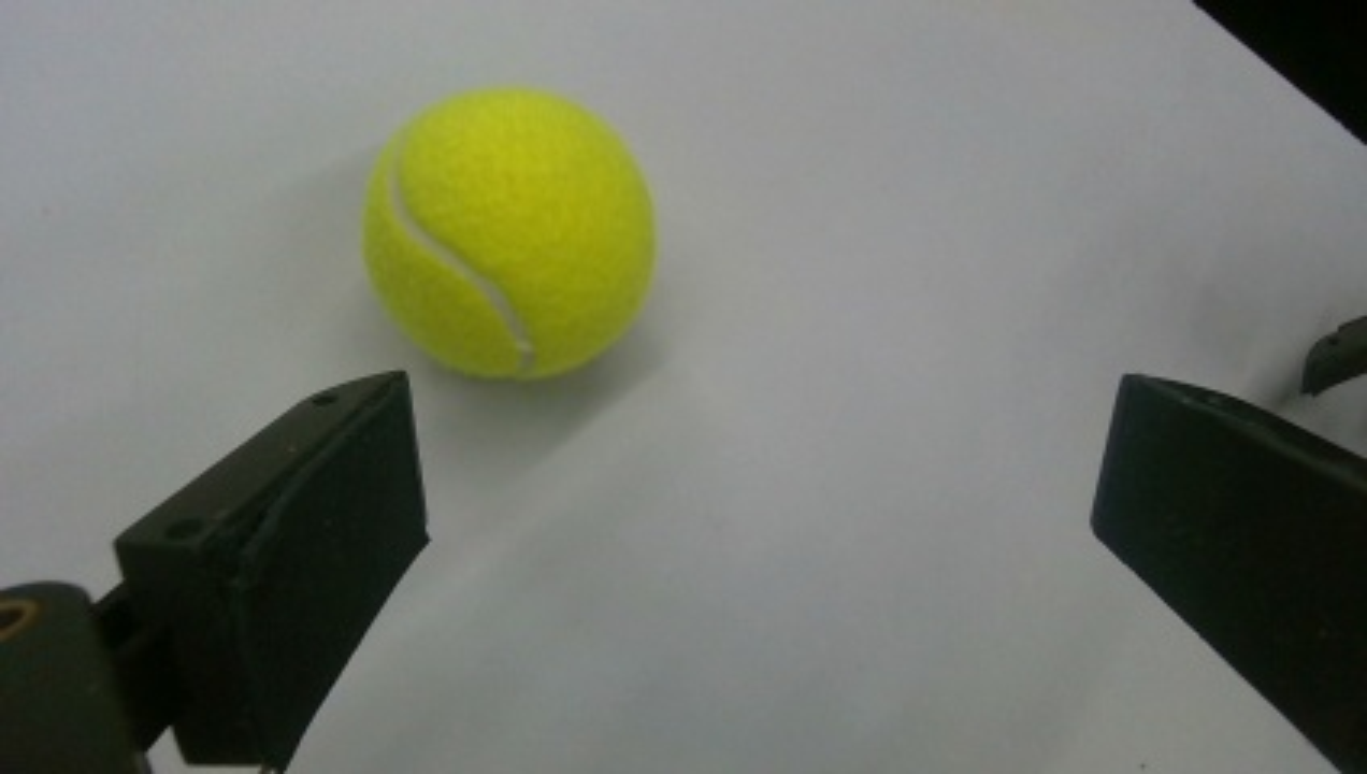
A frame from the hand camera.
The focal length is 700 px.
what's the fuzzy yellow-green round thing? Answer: A tennis ball
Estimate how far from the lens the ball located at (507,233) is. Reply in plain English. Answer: Its depth is about 134 mm.
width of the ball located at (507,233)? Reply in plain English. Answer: Just about 62 mm.
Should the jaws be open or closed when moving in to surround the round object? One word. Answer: Open
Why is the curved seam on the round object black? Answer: The seam isn't black, it's whitish.
